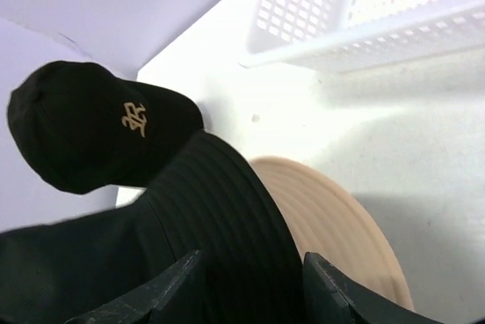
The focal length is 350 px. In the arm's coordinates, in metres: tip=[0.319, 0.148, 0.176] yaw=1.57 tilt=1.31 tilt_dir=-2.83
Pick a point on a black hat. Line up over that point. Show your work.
Black hat: at (43, 275)
Spot straight below the gripper: (279, 258)
Gap right in the picture ≈ -0.086 m
Gap up in the picture ≈ -0.007 m
Picture right, in the arm's axes = (cos(yaw), sin(yaw)) = (cos(1.57), sin(1.57)) = (0.001, 1.000)
Picture up, in the arm's axes = (-sin(yaw), cos(yaw)) = (-1.000, 0.001)
Move = gap right * picture right + gap up * picture up = -0.086 * (0.001, 1.000) + (-0.007) * (-1.000, 0.001) = (0.007, -0.086) m
Goal = tip + move = (0.319, 0.148) + (0.007, -0.086) = (0.326, 0.062) m
Distance to move = sqrt(0.007^2 + (-0.086)^2) = 0.086 m
Lined up to begin with (within 0.02 m)? 0.086 >= 0.02, so no
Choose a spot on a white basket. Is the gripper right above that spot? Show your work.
White basket: at (327, 35)
Spot straight below the gripper: (279, 258)
Gap right in the picture ≈ -0.001 m
Gap up in the picture ≈ 0.166 m
Picture right, in the arm's axes = (cos(yaw), sin(yaw)) = (cos(1.57), sin(1.57)) = (0.001, 1.000)
Picture up, in the arm's axes = (-sin(yaw), cos(yaw)) = (-1.000, 0.001)
Move = gap right * picture right + gap up * picture up = -0.001 * (0.001, 1.000) + 0.166 * (-1.000, 0.001) = (-0.166, -0.001) m
Goal = tip + move = (0.319, 0.148) + (-0.166, -0.001) = (0.153, 0.147) m
Distance to move = sqrt((-0.166)^2 + (-0.001)^2) = 0.166 m
Lined up (within 0.02 m)? 0.166 >= 0.02, so no
